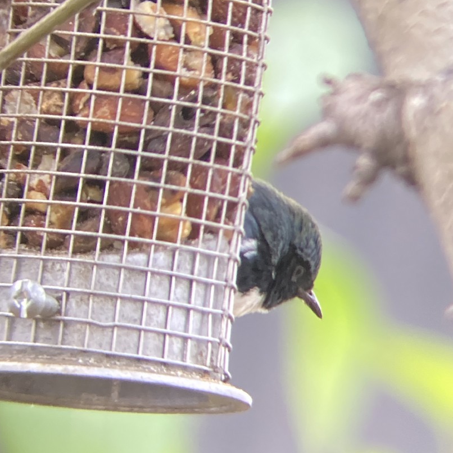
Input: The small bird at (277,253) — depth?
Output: About 41 cm from the camera.
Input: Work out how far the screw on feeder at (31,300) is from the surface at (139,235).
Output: Roughly 3 cm in a straight line.
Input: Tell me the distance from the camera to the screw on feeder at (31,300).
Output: Close to 31 cm.
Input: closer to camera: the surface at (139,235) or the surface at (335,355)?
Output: the surface at (139,235)
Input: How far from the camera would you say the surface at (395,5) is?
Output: Roughly 23 cm from the viewpoint.
